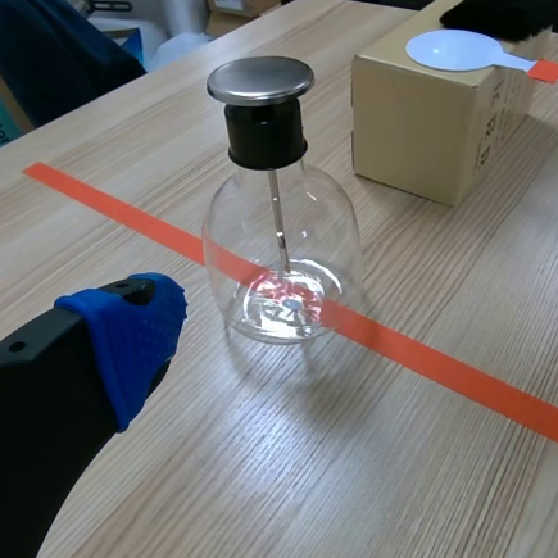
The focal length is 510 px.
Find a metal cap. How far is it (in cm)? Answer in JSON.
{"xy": [254, 81], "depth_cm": 22.4}
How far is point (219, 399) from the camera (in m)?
0.288
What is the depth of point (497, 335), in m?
0.311
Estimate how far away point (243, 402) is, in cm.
28.7
